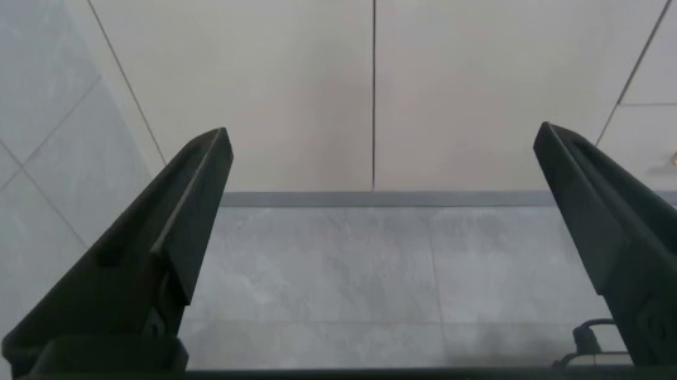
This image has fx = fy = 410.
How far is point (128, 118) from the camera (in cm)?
63.7
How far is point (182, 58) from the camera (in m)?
0.566
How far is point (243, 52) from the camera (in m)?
0.561
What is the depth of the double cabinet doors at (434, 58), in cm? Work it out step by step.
Physical size ~ 72.2 cm
Edges: (119, 58), (637, 58)
Size in the image = 637 - 119 = 518 px
Distance = focal length * physical size / size in the image = 410 * 72.2 / 518 = 57.1 cm
